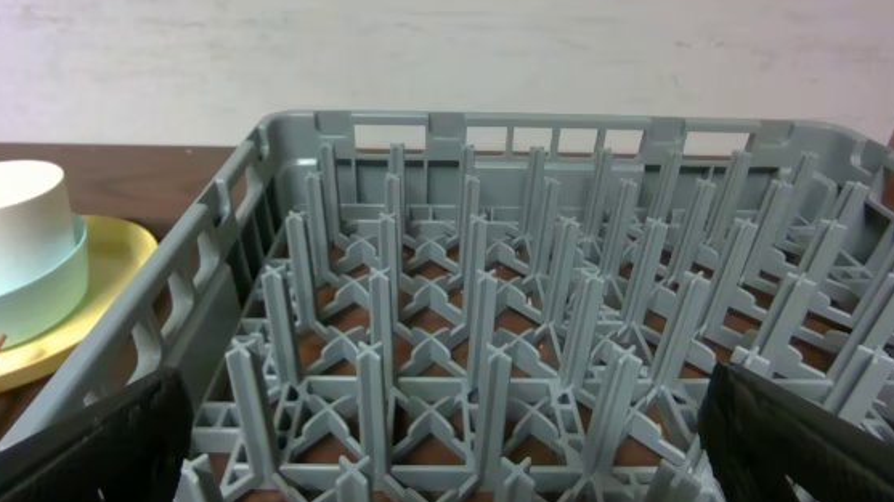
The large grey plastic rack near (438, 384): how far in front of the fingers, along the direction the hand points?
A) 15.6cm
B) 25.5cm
A) 15.6cm
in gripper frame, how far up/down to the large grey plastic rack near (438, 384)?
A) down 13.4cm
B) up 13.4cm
A) down 13.4cm
